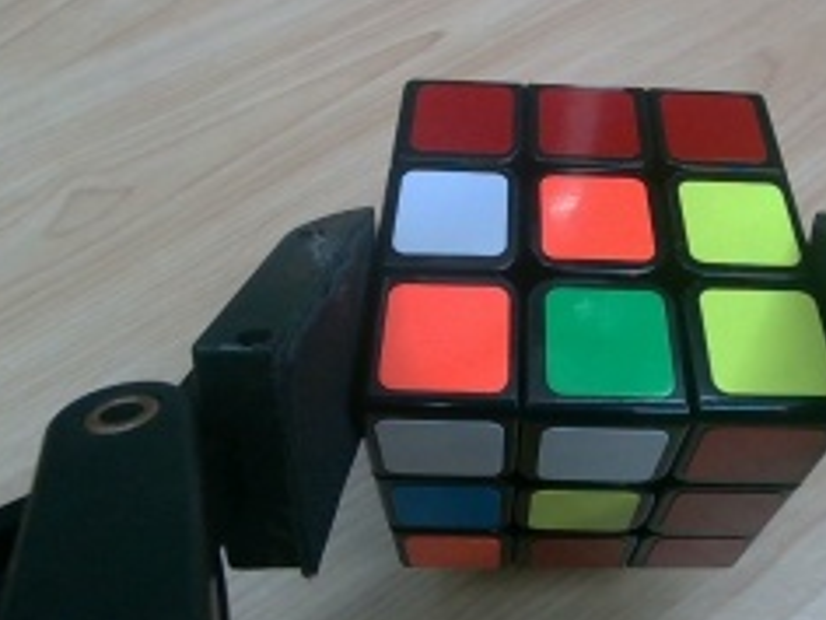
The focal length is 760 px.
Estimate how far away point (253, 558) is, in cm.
7.7
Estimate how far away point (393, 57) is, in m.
0.211
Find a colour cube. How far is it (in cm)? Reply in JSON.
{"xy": [600, 401], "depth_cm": 8.5}
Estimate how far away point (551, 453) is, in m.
0.090
